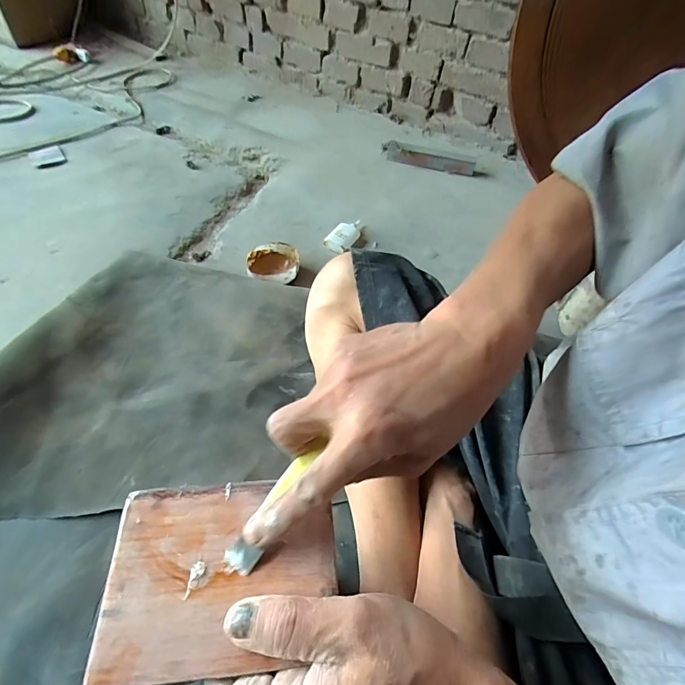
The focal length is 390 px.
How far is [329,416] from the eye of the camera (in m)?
0.211

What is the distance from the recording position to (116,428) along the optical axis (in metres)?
0.524

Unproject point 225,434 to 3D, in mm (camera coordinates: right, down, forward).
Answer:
(-157, 124, 529)

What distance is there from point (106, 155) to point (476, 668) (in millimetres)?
1228

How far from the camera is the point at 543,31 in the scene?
68.9 centimetres

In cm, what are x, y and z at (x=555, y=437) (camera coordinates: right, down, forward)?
(14.2, 6.3, 26.2)

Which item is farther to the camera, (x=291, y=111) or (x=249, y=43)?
(x=249, y=43)

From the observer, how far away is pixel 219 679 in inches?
7.43

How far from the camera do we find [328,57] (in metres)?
1.179

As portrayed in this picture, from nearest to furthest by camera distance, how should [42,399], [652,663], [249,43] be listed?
1. [652,663]
2. [42,399]
3. [249,43]

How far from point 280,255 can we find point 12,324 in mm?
461

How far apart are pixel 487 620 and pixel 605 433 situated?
0.200 metres

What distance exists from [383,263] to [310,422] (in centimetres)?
28.1

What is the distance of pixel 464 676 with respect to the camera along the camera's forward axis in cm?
19.0

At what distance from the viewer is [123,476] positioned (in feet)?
1.601

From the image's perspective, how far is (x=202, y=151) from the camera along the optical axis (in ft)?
3.410

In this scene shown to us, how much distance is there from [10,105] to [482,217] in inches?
51.39

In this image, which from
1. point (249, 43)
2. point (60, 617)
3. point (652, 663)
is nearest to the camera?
point (652, 663)

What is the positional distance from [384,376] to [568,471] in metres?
0.151

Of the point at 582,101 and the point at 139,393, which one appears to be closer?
the point at 139,393

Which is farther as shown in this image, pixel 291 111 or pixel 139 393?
pixel 291 111

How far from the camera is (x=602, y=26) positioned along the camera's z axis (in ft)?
2.313

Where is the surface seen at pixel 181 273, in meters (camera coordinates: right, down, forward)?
(-0.273, -0.117, 0.669)
